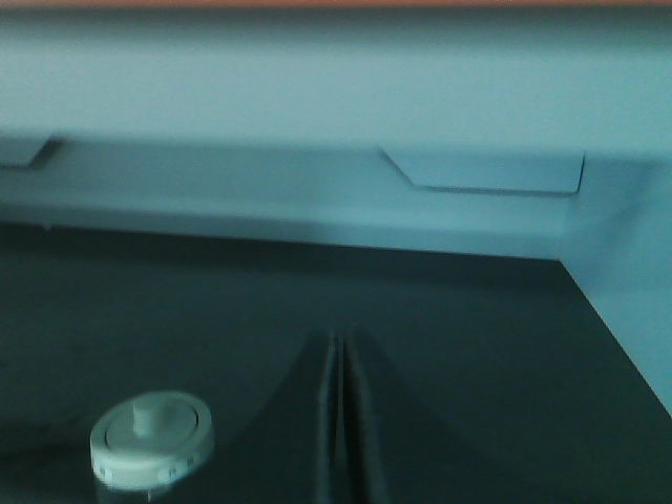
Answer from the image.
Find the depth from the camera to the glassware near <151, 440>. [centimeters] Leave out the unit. 34.6
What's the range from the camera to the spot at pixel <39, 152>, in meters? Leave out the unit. 0.987
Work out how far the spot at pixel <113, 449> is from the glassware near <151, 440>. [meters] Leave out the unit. 0.024
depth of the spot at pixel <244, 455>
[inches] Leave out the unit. 2.7
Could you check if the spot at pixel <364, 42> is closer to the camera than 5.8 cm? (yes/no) no
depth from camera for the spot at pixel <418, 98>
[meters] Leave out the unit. 0.129
